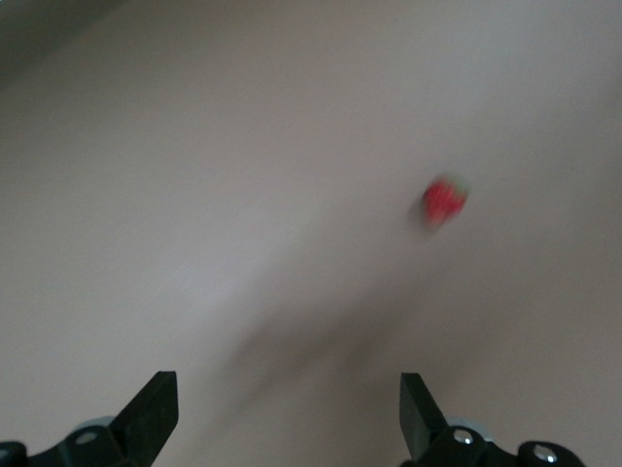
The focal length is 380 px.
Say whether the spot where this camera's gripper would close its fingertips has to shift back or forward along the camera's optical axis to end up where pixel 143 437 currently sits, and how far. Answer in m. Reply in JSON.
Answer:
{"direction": "back", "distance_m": 0.044}

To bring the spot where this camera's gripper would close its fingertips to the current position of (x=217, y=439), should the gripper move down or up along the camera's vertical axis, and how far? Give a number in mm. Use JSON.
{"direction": "down", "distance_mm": 84}

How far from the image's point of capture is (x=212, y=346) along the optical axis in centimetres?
27.9

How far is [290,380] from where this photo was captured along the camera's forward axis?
282mm

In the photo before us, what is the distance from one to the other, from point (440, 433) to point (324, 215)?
20.6 centimetres

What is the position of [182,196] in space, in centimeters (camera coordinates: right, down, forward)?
(-10.1, -3.2, 28.9)

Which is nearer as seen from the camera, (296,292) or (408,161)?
(296,292)

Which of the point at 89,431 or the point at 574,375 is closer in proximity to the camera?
the point at 89,431

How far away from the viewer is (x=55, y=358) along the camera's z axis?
26.7 cm

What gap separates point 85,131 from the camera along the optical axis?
0.287 m

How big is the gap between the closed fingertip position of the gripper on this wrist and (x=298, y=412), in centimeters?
13.4

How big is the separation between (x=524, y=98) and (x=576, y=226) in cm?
12.0

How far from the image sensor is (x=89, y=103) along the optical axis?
11.39 inches

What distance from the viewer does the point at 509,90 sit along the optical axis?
0.328 meters

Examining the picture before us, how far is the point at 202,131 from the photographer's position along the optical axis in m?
0.296

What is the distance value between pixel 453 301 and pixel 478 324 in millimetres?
28

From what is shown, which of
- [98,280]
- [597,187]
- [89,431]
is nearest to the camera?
[89,431]

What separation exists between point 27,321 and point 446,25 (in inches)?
16.14

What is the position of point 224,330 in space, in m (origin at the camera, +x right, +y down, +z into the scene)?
(-0.067, 0.069, 0.281)

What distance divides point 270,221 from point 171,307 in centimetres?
9.8

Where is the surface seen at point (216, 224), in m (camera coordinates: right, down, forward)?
(-0.075, -0.010, 0.290)

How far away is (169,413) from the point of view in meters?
0.142

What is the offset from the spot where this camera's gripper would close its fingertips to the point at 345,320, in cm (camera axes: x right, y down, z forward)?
(3.5, 0.2, 12.7)

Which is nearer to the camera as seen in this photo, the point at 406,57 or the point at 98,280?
the point at 98,280

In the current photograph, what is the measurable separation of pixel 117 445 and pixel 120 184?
227 millimetres

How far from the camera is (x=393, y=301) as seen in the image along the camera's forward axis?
297 millimetres

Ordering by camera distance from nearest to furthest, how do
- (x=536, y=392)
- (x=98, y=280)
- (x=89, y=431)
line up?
1. (x=89, y=431)
2. (x=98, y=280)
3. (x=536, y=392)
